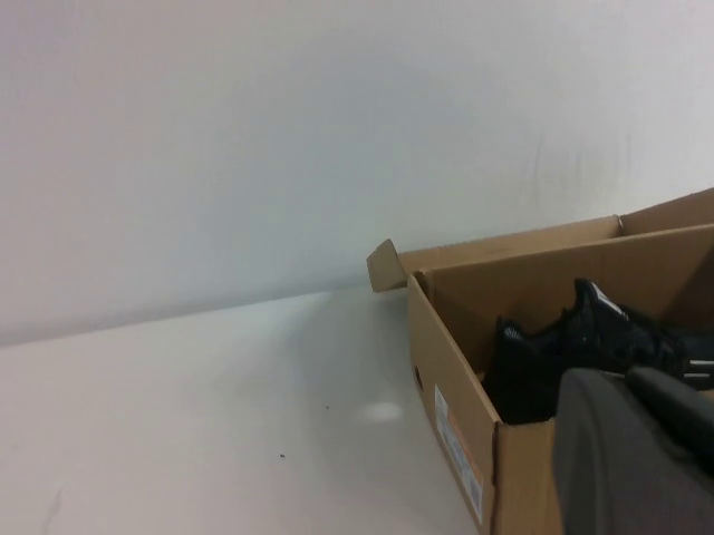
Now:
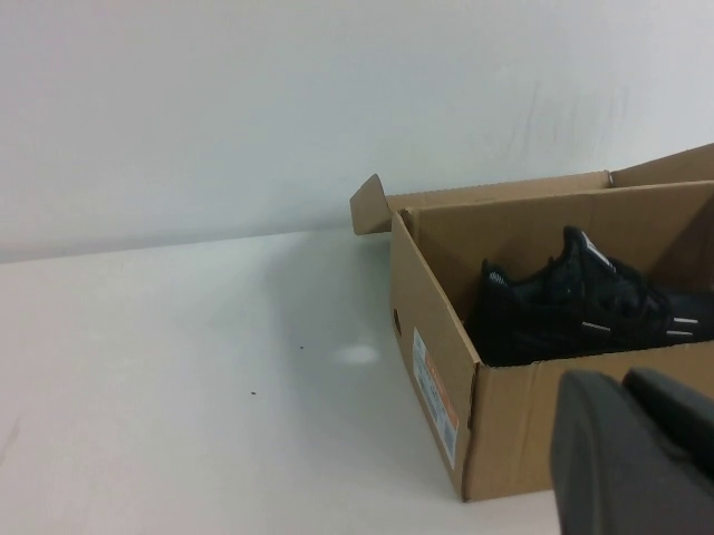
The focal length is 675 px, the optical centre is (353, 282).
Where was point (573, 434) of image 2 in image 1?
on the gripper
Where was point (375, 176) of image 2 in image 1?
[388, 241]
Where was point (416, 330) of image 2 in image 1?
[437, 387]
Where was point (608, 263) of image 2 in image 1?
[620, 312]
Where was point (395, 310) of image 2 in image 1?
[416, 366]
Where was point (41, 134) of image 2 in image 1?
[71, 216]
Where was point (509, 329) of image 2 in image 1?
[527, 381]
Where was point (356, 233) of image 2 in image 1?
[374, 290]
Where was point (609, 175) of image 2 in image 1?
[619, 219]
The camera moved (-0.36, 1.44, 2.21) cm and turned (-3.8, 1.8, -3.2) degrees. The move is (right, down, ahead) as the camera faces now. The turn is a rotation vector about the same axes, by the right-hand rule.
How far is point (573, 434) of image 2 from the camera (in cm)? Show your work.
Match in image 1: it moves with the camera, so can't triangulate
Depth by eye: about 10.3 cm
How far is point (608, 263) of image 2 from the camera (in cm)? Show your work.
Match in image 1: (620, 312)
Lens distortion: small
Corrected for the turn = (620, 312) rotated by (3.8, -1.8, 3.2) degrees = (595, 281)
Parallax in y = 281 - 263 = 18 px
Pixels from centre = 281 - 282 = -1 px
Depth = (focal length * move down - pixels from centre * move ahead) / parallax = (675 * 1.44 - (-1) * 2.21) / 18 = (972 - (-2.21)) / 18 = 974.21 / 18 = 54.1 cm
